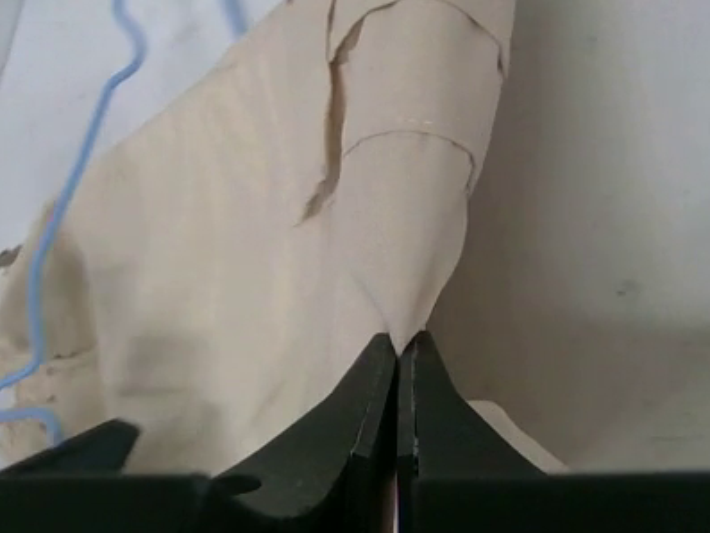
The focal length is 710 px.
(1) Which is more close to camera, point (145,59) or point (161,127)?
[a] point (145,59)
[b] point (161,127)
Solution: b
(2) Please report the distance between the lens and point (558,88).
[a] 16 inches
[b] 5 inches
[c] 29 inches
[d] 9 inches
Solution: d
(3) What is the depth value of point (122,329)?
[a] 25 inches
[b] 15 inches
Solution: b
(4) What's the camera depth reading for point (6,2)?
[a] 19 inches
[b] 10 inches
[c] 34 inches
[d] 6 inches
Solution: a
